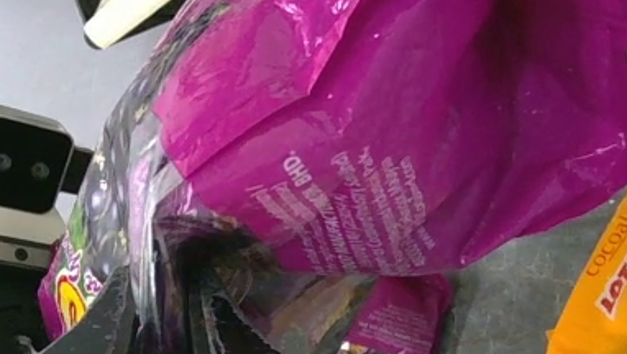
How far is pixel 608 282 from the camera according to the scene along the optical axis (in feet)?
0.979

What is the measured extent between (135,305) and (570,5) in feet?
0.262

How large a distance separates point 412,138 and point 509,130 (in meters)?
0.019

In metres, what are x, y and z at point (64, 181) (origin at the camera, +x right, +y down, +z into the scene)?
(-0.117, 0.002, 0.321)

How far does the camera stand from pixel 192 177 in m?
0.106

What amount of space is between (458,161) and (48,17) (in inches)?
25.45

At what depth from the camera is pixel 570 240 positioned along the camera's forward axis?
387mm

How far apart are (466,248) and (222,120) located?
0.144ft

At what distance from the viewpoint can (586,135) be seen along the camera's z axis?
118 mm

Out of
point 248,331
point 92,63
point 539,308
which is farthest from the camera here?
point 92,63

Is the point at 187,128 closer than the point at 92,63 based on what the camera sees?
Yes

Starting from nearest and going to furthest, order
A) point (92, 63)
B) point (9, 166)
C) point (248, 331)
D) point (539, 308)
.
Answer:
point (248, 331)
point (9, 166)
point (539, 308)
point (92, 63)

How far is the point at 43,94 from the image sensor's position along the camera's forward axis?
0.677 m

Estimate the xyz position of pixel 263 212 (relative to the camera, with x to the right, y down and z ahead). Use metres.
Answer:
(-0.008, 0.005, 0.107)

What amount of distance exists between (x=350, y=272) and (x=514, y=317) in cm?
30.1

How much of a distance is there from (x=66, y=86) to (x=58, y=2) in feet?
0.271

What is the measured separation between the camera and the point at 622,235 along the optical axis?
30.3 cm

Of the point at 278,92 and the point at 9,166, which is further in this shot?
the point at 9,166

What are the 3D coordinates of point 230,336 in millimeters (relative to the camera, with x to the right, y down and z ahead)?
(-12, 23, 99)

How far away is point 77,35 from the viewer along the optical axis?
68.8 cm

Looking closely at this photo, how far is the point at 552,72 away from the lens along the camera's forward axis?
0.387ft

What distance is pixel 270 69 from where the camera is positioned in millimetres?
105

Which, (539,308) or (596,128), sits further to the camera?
(539,308)
